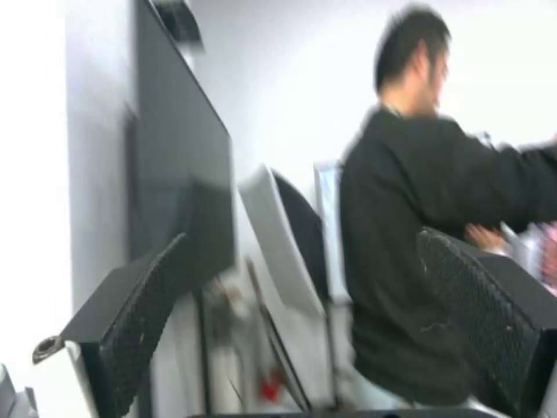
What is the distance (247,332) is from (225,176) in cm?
115.8

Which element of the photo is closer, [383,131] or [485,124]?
[383,131]

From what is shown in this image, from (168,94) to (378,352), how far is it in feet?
2.67

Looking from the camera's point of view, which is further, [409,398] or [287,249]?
[287,249]

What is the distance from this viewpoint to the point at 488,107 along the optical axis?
2.54 meters

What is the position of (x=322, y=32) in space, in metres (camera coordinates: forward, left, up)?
(2.917, -0.447, 1.379)

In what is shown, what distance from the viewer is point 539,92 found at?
2.45 m

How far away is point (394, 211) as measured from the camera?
752 millimetres

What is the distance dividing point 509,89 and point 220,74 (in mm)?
2775

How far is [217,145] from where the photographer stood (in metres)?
1.36

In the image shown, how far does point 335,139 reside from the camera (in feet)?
9.32

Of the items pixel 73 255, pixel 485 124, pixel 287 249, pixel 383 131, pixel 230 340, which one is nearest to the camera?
pixel 73 255

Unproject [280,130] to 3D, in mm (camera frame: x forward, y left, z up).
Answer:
(2941, -14, 622)

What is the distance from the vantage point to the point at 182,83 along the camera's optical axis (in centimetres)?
95.0

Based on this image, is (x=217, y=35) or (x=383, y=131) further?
(x=217, y=35)

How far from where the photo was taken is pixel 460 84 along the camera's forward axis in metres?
2.59

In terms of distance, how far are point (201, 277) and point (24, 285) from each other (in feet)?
1.52

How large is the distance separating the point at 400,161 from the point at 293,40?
254.5cm

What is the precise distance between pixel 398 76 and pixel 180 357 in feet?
3.50

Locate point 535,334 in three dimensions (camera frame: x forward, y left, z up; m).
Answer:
(0.068, -0.062, -0.022)

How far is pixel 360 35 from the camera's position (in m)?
2.85

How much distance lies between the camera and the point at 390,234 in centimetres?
75.7

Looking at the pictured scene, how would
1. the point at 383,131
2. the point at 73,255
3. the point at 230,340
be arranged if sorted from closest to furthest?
the point at 73,255, the point at 383,131, the point at 230,340
